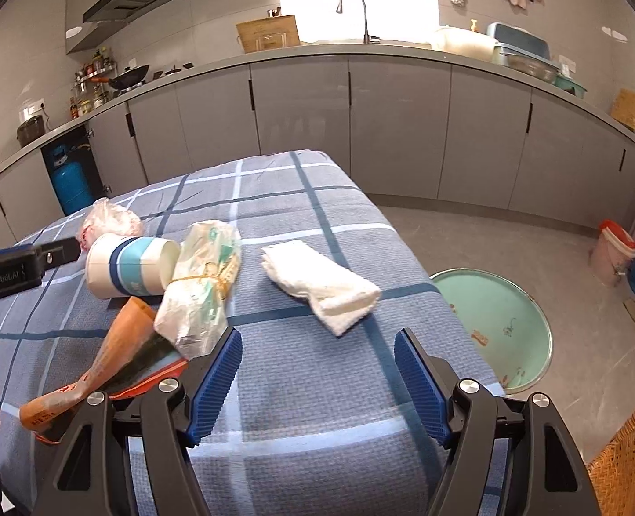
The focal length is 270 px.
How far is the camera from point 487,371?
152 millimetres

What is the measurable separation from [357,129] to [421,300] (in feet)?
3.420

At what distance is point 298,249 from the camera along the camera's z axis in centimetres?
24.6

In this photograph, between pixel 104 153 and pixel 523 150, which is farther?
pixel 104 153

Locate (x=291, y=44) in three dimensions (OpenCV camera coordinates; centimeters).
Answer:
(-14.7, -120.9, 118.1)

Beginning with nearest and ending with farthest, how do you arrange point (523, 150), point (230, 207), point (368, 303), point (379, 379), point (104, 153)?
point (379, 379) < point (368, 303) < point (230, 207) < point (523, 150) < point (104, 153)

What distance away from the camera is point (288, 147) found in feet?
3.854

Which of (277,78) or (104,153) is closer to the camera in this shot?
(277,78)

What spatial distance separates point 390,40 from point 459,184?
0.947 m

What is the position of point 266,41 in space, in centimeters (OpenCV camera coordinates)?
(-28.9, -124.1, 116.7)

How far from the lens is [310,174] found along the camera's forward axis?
41.9 centimetres

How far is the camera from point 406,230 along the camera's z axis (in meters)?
1.141

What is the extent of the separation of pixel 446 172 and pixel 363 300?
1.145m

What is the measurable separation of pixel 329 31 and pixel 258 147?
2.857 feet

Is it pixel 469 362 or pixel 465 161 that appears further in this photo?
pixel 465 161

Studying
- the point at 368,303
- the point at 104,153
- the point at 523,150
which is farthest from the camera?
the point at 104,153

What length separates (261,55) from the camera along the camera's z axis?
2.945 feet

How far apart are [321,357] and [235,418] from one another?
71 millimetres

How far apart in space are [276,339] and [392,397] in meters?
0.092

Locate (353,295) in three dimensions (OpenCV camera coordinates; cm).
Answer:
(2.5, 2.6, 18.9)

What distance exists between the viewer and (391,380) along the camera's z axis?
156 millimetres

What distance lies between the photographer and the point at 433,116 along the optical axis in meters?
0.953

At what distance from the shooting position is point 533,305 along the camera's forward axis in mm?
310
